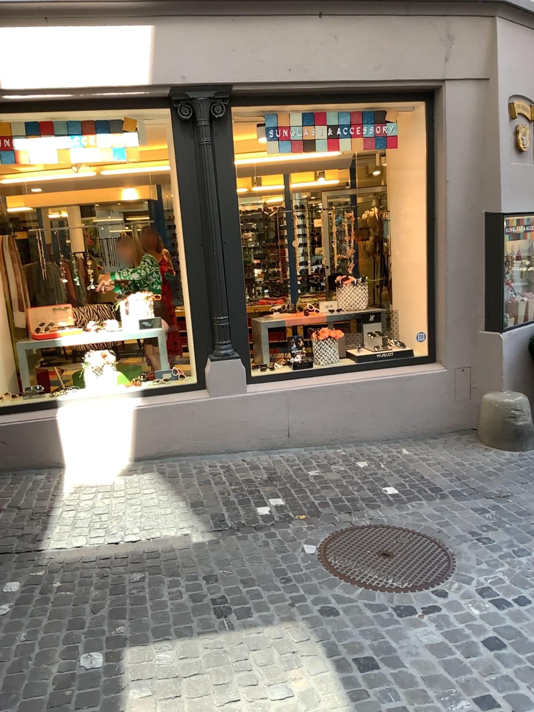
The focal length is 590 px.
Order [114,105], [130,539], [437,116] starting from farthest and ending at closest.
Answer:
[437,116]
[114,105]
[130,539]

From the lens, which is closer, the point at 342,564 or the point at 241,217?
the point at 342,564

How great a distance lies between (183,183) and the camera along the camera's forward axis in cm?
449

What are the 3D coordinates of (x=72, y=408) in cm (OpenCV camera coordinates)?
(-149, 42, 453)

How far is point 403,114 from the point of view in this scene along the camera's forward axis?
4922mm

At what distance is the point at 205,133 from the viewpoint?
4434 mm

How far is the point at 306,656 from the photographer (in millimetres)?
2387

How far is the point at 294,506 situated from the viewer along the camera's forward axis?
3879mm

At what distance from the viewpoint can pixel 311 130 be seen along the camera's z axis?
4645 mm

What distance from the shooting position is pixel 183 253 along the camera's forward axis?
4.61 m

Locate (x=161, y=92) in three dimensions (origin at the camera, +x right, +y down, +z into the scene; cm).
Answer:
(-75, -185, 420)

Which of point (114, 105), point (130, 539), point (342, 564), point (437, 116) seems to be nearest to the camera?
point (342, 564)

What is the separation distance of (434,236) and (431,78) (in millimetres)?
1211

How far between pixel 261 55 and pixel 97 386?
2.76 metres

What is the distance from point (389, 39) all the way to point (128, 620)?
4.29m

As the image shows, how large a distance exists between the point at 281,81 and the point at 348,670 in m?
3.82

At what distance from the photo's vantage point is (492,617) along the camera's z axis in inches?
104

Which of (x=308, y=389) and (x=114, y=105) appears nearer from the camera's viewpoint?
(x=114, y=105)

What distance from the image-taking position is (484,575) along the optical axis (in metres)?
3.00

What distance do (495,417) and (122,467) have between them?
2.97m

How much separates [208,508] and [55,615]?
1.29 meters

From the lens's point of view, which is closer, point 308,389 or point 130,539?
point 130,539

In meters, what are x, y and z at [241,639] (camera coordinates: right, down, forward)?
(-0.11, 1.20, 2.50)
